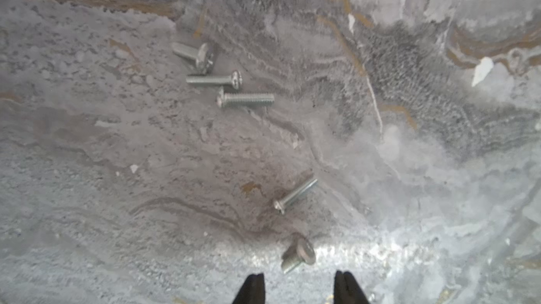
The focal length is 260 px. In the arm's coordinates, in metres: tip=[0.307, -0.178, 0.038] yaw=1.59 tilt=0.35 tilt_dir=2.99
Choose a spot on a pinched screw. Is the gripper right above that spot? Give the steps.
Pinched screw: at (234, 80)
Going straight down, the gripper lands at: (296, 243)
Error right in the picture ≈ -0.025 m
Error up in the picture ≈ 0.068 m
Picture right, in the arm's axes = (cos(yaw), sin(yaw)) = (cos(1.59), sin(1.59)) = (-0.019, 1.000)
Picture up, in the arm's axes = (-sin(yaw), cos(yaw)) = (-1.000, -0.019)
Move = error right · picture right + error up · picture up = -0.025 · (-0.019, 1.000) + 0.068 · (-1.000, -0.019) = (-0.068, -0.026) m
Target = tip + move = (0.307, -0.178) + (-0.068, -0.026) = (0.239, -0.204) m
Length of the move = √((-0.068)² + (-0.026)²) = 0.073 m
Lined up (within 0.02 m)? 0.073 ≥ 0.02, so no
